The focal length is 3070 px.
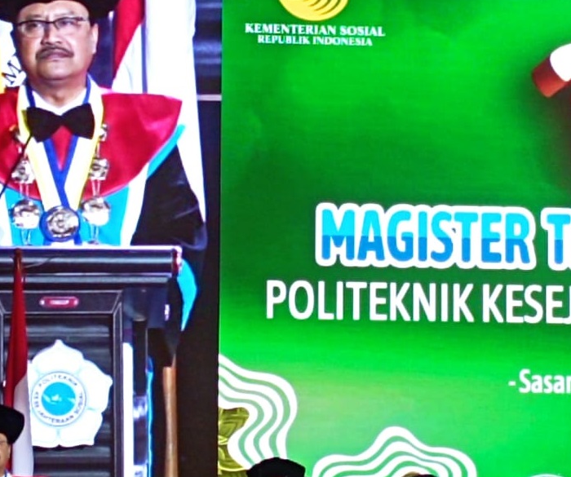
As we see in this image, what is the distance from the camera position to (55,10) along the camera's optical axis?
13.9 m

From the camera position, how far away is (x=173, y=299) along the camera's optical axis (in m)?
13.7

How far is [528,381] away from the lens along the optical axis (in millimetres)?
13785

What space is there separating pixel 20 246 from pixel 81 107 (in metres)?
0.73

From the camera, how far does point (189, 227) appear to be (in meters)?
13.8

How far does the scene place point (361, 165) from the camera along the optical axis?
13.9 meters

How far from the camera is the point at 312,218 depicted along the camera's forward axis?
1383cm

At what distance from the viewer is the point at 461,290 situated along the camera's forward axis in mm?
13899

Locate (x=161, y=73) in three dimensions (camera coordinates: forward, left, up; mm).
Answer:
(13868, 557, 743)

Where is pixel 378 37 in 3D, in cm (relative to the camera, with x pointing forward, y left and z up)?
(1400, -43, 92)

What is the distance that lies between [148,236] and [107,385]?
709 millimetres

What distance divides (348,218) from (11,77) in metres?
1.64

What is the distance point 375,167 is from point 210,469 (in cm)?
158

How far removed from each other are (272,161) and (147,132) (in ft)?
1.91

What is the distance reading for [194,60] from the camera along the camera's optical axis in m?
13.9

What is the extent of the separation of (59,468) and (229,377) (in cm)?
86

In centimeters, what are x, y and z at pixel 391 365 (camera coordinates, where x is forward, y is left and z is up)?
(1374, -47, -57)

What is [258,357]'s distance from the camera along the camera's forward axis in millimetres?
13662
